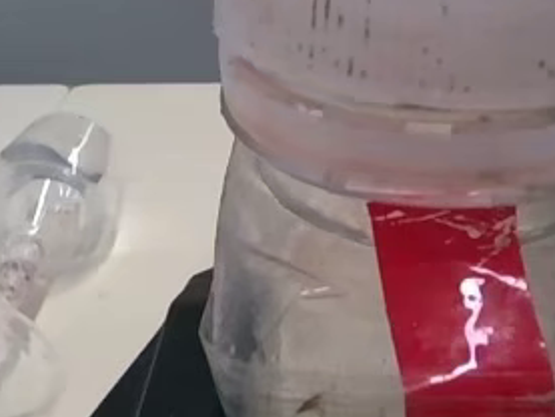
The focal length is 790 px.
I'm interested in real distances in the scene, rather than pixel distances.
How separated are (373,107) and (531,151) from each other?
12 mm

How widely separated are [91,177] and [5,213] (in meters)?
0.043

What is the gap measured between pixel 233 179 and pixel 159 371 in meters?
0.018

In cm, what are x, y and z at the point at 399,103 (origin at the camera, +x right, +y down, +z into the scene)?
(0.9, -0.8, 5.7)

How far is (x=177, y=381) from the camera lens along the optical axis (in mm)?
67

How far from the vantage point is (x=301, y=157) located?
61mm

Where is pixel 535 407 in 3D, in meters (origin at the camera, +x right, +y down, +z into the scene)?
(0.019, 0.015, 0.057)

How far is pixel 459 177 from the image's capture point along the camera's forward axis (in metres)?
0.058

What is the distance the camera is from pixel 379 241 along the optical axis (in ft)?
0.199

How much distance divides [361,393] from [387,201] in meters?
0.015

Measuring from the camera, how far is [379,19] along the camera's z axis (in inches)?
2.17

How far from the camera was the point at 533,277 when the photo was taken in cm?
6.0

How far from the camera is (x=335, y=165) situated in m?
0.060

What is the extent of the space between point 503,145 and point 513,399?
19 mm

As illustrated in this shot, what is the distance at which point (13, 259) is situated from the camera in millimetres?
371

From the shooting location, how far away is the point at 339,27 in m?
0.056

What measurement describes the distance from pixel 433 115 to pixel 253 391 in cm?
2.6

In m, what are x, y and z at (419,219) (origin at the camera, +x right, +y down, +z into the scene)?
(0.011, 0.001, 0.060)
